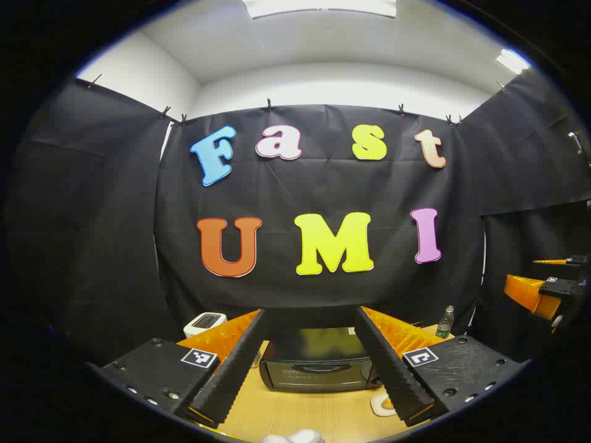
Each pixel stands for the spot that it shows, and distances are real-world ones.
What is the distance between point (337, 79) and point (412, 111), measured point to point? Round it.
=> 55 cm
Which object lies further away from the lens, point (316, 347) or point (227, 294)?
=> point (227, 294)
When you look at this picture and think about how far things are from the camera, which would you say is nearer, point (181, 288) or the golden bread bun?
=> not in view
